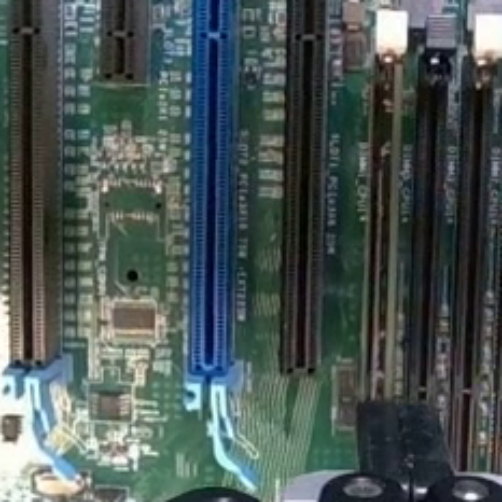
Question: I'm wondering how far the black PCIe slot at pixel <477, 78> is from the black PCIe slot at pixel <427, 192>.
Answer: ~2.7 centimeters

